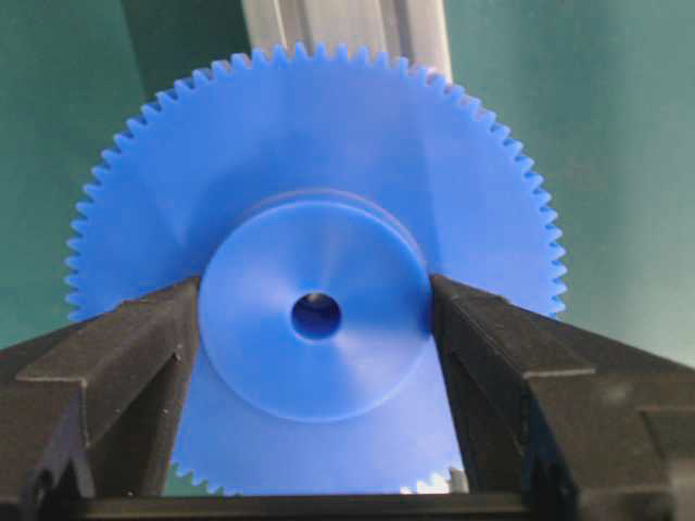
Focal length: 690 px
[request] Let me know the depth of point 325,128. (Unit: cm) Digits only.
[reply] 15.6
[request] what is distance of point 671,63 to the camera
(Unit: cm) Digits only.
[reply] 23.4
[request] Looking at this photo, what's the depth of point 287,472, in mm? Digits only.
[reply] 169
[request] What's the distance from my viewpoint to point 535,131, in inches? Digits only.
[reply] 9.7
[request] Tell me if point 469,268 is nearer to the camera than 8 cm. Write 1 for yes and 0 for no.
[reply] 0
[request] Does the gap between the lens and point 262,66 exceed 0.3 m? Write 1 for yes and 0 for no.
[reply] 0
